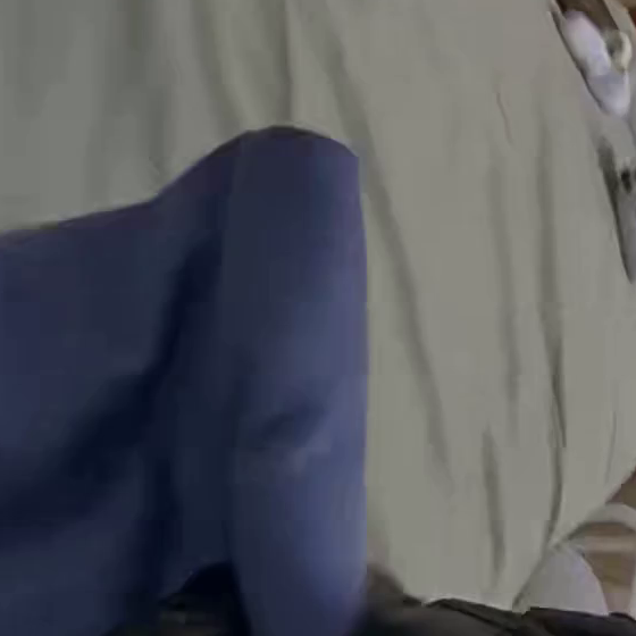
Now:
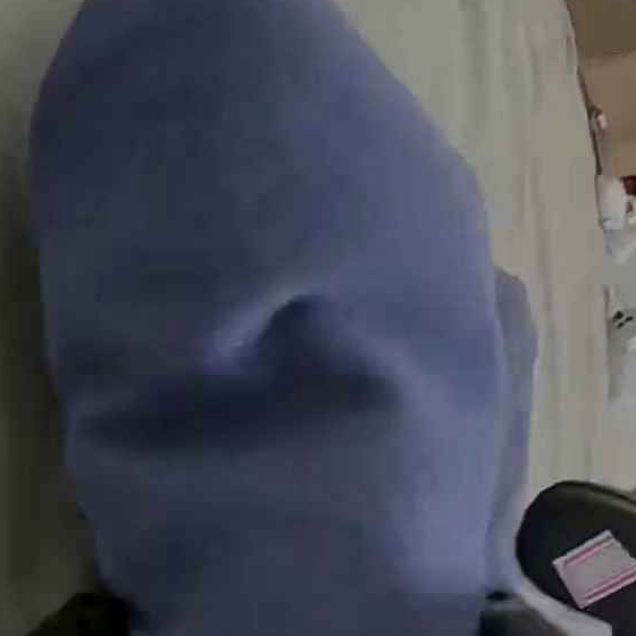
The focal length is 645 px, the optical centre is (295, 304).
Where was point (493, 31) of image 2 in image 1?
out of view
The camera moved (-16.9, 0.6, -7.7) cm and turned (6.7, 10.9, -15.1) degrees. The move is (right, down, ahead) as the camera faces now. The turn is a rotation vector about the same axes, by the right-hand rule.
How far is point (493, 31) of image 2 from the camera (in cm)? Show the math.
Same point in image 1: out of view, so can't triangulate
Estimated depth ≈ 35.2 cm
